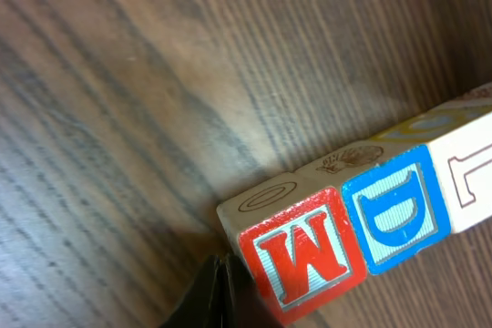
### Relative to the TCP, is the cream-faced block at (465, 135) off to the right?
Yes

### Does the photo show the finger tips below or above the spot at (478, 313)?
Above

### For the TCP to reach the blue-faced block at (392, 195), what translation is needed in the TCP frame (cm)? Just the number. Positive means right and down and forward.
(+5.0, -2.7, +0.2)

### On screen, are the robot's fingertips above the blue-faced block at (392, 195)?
No

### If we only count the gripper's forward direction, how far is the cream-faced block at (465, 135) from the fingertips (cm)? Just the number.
1.1

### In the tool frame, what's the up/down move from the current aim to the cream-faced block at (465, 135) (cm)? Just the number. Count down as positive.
-4.2

